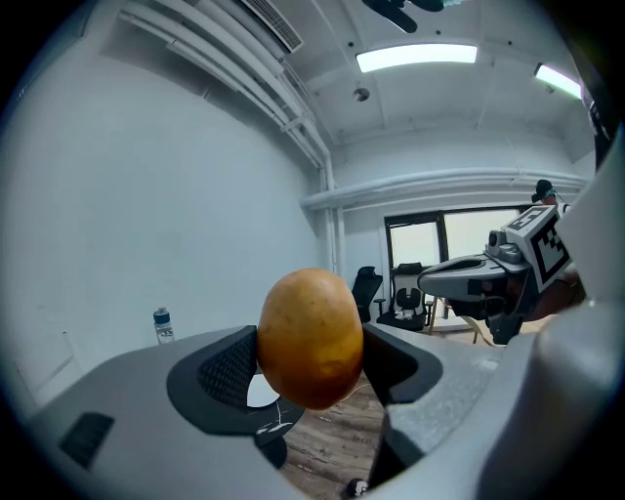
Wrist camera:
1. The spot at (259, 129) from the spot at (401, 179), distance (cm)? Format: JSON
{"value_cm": 181.0}
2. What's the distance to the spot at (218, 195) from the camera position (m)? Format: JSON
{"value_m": 1.032}
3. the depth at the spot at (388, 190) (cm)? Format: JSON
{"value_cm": 167.5}
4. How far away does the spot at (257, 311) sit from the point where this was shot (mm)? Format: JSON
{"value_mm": 1280}
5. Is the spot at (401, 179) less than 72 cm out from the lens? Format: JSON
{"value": false}
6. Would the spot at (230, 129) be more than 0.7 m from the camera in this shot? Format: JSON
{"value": true}
